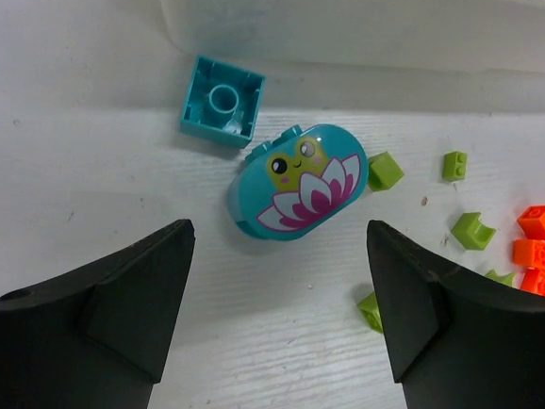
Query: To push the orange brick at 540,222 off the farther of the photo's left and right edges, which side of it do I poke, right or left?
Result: Right.
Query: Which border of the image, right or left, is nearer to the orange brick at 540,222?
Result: Right.
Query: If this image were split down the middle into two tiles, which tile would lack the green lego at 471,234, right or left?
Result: Left.
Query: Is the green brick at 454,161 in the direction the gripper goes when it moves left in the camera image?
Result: No.
